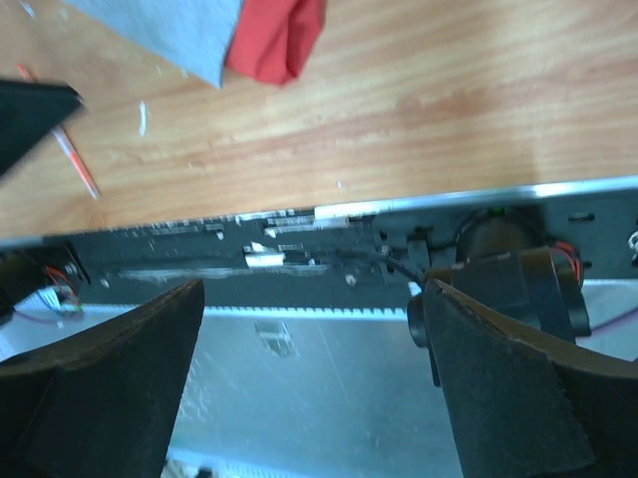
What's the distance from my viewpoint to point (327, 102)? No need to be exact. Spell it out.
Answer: twelve inches
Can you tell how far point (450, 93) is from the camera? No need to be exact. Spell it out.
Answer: eleven inches
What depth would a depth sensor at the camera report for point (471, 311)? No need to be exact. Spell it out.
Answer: four inches
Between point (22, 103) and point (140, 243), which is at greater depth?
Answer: point (140, 243)
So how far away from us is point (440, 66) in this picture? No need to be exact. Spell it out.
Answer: ten inches
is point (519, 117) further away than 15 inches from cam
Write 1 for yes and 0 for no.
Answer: 0
